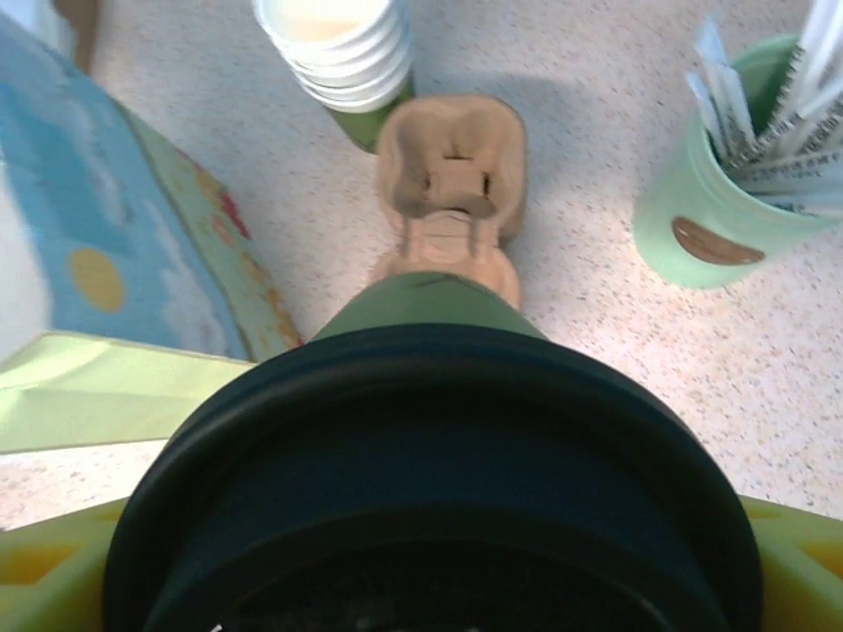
**Question:** A vertical partition drawn in the image halfway between the brown pulp cup carrier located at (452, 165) and the green cup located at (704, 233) splits the picture in two. Which part holds the brown pulp cup carrier: right or left?
**Answer:** left

**Question:** In this photo, which way should my eyes move to go from the green cup to the brown pulp cup carrier, left or right?
**Answer:** left

